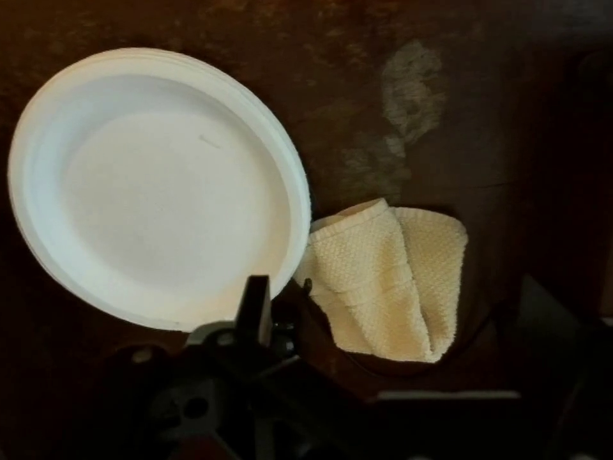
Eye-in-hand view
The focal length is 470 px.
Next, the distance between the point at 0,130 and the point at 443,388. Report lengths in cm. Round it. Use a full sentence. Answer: A string stretched from the point at 0,130 to the point at 443,388 would measure 51 cm.
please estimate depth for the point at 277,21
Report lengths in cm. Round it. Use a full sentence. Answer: The point at 277,21 sits 36 cm from the camera.
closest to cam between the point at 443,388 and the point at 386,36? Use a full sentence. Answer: Comparing the point at 443,388 and the point at 386,36, the smaller distance from the camera belongs to the point at 386,36.
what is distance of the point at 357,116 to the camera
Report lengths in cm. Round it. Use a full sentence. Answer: The point at 357,116 is at a depth of 39 cm.
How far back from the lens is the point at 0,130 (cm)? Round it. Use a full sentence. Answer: The picture puts the point at 0,130 at a depth of 42 cm.
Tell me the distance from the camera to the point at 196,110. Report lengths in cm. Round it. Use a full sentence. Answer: The depth at the point at 196,110 is 39 cm.
